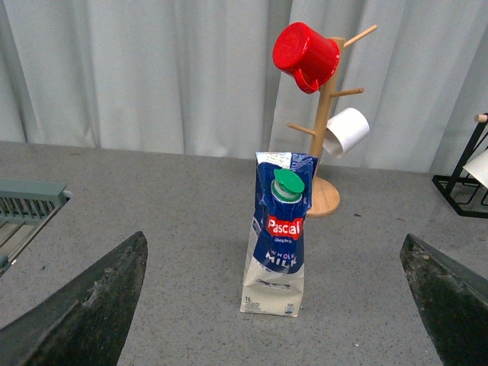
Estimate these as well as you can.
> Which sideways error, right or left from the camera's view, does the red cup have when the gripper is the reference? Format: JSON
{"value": "right"}
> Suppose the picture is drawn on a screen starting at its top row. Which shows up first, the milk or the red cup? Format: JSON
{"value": "the red cup"}
